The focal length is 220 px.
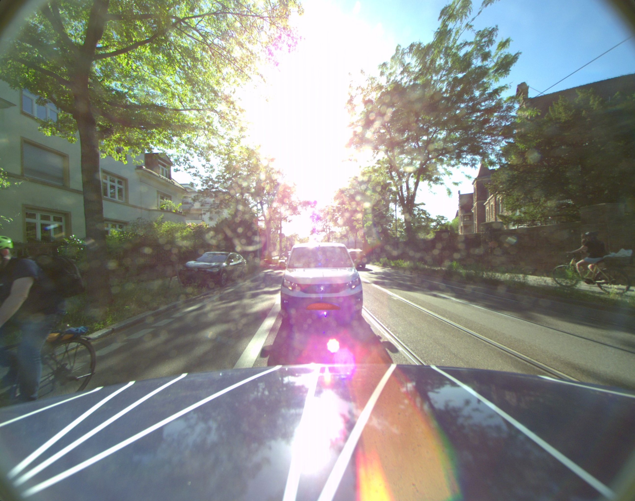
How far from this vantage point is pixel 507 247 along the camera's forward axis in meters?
11.6

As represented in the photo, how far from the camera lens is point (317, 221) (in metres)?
74.7

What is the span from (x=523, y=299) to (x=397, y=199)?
9.11m

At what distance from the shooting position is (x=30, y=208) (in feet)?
35.1

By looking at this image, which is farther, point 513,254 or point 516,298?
point 513,254

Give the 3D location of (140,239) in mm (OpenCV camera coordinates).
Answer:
(-8588, -639, 10770)

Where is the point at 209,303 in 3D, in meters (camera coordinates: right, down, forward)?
(-3.77, 1.74, 7.67)

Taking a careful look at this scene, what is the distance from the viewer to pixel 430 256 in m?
19.0

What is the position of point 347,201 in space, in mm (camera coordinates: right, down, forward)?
(3308, -5986, 25973)

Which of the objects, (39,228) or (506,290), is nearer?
(506,290)

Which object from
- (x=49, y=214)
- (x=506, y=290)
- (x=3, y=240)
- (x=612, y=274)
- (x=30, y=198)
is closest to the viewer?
(x=612, y=274)

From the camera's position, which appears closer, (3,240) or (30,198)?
(3,240)

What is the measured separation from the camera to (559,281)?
20.5ft

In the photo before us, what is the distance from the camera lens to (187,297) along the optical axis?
7484 millimetres

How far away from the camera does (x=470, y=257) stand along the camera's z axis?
1429 cm

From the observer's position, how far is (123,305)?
568 centimetres

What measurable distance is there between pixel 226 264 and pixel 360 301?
8342mm

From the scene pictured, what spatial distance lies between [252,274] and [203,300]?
25.3 ft

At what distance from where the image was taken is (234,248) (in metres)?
27.9

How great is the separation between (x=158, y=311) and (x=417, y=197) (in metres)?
14.9

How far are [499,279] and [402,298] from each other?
13.5 feet

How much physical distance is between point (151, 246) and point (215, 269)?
4.76m

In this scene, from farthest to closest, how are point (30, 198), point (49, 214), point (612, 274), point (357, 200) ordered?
point (357, 200), point (49, 214), point (30, 198), point (612, 274)
